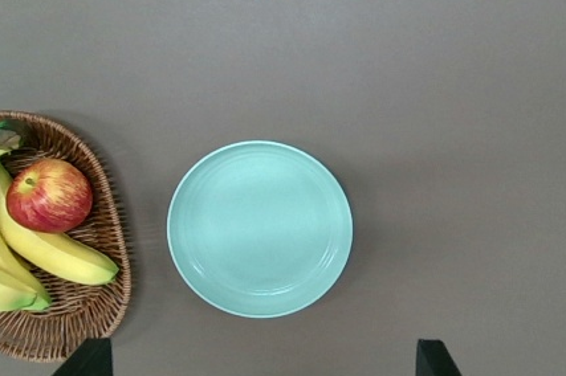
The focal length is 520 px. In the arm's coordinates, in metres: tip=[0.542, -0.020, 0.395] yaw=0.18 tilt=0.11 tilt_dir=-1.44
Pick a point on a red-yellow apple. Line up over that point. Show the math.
Red-yellow apple: at (48, 197)
Where the gripper would land: (290, 146)
Error right in the image ≈ -0.235 m
Error up in the image ≈ -0.039 m
Image right, in the arm's axes = (cos(yaw), sin(yaw)) = (cos(0.18), sin(0.18)) = (0.984, 0.179)
Image up, in the arm's axes = (-sin(yaw), cos(yaw)) = (-0.179, 0.984)
Move = error right × image right + error up × image up = -0.235 × (0.984, 0.179) + (-0.039) × (-0.179, 0.984) = (-0.224, -0.080) m
Goal = tip + move = (0.542, -0.020) + (-0.224, -0.080) = (0.318, -0.100) m
Length of the move = √((-0.224)² + (-0.080)²) = 0.238 m
Lined up already (within 0.02 m)? 0.238 ≥ 0.02, so no
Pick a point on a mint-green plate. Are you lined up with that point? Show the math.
Mint-green plate: at (260, 223)
Where the gripper would land: (290, 146)
Error right in the image ≈ -0.036 m
Error up in the image ≈ -0.089 m
Image right, in the arm's axes = (cos(yaw), sin(yaw)) = (cos(0.18), sin(0.18)) = (0.984, 0.179)
Image up, in the arm's axes = (-sin(yaw), cos(yaw)) = (-0.179, 0.984)
Move = error right × image right + error up × image up = -0.036 × (0.984, 0.179) + (-0.089) × (-0.179, 0.984) = (-0.019, -0.094) m
Goal = tip + move = (0.542, -0.020) + (-0.019, -0.094) = (0.523, -0.114) m
Length of the move = √((-0.019)² + (-0.094)²) = 0.096 m
Lined up (within 0.02 m)? 0.096 ≥ 0.02, so no
